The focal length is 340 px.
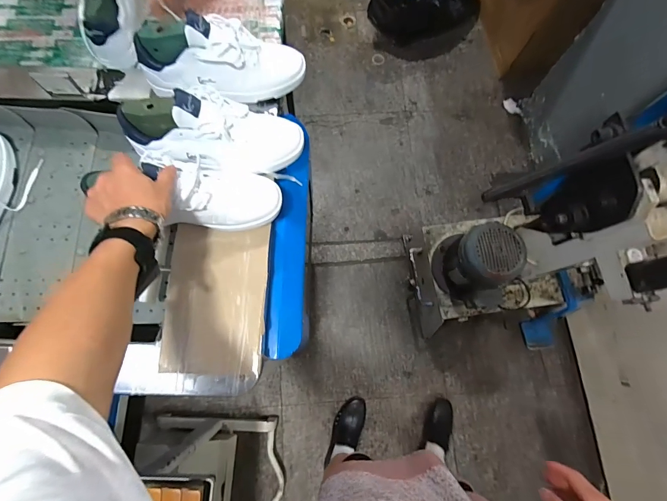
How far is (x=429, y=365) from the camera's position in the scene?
4.217 ft

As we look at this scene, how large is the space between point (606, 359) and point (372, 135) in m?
1.181

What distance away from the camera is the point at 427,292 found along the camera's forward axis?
1203 mm

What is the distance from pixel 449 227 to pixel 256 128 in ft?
2.601

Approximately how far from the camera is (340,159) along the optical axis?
1.487m

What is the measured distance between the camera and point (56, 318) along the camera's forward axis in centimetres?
27.1

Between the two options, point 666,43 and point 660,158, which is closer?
point 660,158

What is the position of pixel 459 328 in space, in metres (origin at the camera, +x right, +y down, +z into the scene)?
(0.474, 0.295, 1.313)

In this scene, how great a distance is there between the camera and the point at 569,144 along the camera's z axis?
1.331 meters

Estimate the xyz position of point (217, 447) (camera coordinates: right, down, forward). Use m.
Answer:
(-0.342, 0.576, 1.014)

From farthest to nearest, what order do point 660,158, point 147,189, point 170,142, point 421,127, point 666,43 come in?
point 421,127 > point 666,43 > point 660,158 > point 170,142 > point 147,189

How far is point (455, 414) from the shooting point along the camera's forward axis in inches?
49.29

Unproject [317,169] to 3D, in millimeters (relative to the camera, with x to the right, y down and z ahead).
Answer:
(-69, -344, 1461)

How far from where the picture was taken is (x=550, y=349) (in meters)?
1.296

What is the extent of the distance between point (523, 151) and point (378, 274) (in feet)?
2.823

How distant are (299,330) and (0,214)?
57.7 cm

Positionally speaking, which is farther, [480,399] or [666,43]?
[480,399]

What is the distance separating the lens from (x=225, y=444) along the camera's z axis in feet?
3.437

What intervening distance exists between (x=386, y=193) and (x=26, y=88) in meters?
1.146

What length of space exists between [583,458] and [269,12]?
1.669 meters

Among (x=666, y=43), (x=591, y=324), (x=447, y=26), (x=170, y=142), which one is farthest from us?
(x=447, y=26)

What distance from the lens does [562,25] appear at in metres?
1.349
